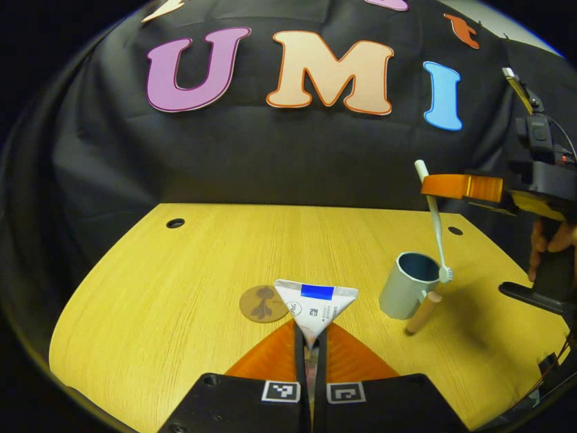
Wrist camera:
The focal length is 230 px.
Of the spot at 477,315 and the spot at 461,140, the shallower in depth is the spot at 477,315.
The spot at 264,362 lies at a distance from the spot at 313,92 of about 24.3 in.
Measured from the camera, the farther of the spot at 337,251 and the spot at 138,157 is the spot at 138,157.
The segment joining the spot at 337,251 and the spot at 150,242 has a length of 16.8 in.
The distance of the spot at 477,315 from the spot at 138,157 is about 36.9 in.
The spot at 150,242 appears at a camera distance of 17.5 in.
Comparing the spot at 313,92 and the spot at 264,362, the more distant object is the spot at 313,92.
